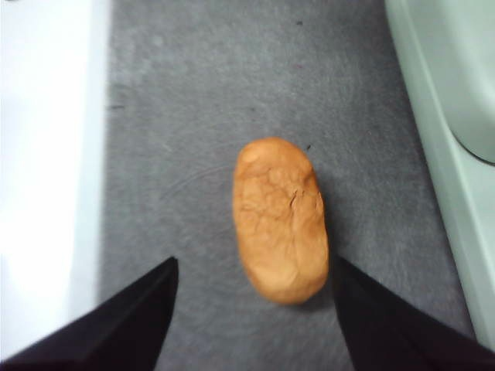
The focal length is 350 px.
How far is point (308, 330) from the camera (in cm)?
20.6
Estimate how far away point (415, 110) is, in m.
0.218
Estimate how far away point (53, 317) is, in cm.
20.9
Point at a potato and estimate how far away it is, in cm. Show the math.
Position in the image: (278, 217)
Edges: (270, 137), (289, 303)
Span in pixels = √((289 - 270)² + (303 - 137)²) = 167 px
Actual span ≈ 9.3 cm
Distance = focal length × actual span / span in pixels = 350 × 9.3 / 167 = 19.5 cm
